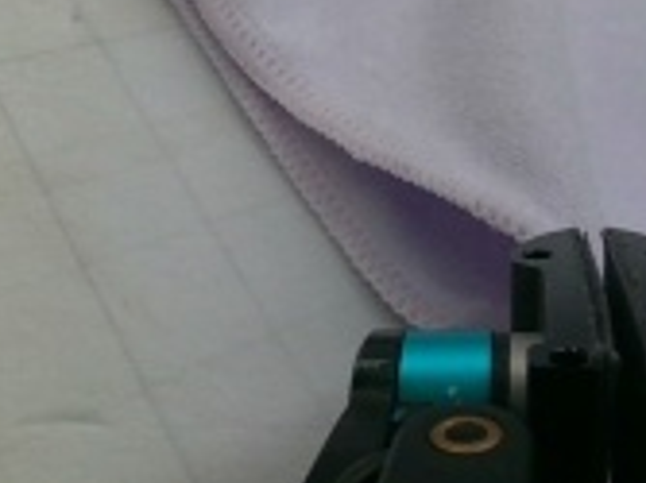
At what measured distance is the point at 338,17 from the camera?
0.578ft

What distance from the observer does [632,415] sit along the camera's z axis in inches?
3.11

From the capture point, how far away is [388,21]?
0.178m

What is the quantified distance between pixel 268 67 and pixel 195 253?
0.038 meters

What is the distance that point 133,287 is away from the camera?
0.139 meters

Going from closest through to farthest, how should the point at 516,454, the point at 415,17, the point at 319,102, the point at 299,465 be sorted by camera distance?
the point at 516,454 < the point at 299,465 < the point at 319,102 < the point at 415,17

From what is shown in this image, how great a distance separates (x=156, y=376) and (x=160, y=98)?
0.189 ft

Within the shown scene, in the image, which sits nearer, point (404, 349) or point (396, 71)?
point (404, 349)

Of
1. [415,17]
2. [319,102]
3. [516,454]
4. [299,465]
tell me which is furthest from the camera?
[415,17]

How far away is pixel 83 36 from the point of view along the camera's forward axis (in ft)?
0.564

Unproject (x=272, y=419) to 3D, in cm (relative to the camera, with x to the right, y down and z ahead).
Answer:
(-0.7, 2.6, 12.7)

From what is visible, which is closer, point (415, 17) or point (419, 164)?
point (419, 164)

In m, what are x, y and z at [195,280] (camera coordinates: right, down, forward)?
(-0.019, 0.006, 0.141)

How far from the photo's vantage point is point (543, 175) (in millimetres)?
136

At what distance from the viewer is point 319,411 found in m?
0.128

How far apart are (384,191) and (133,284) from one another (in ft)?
0.140

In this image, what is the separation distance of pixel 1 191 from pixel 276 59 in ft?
0.166

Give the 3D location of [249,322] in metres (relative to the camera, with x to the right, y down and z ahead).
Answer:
(-0.011, 0.013, 0.137)

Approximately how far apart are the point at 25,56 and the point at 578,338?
124mm

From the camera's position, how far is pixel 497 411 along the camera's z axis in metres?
0.073

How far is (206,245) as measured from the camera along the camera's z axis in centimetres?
14.5
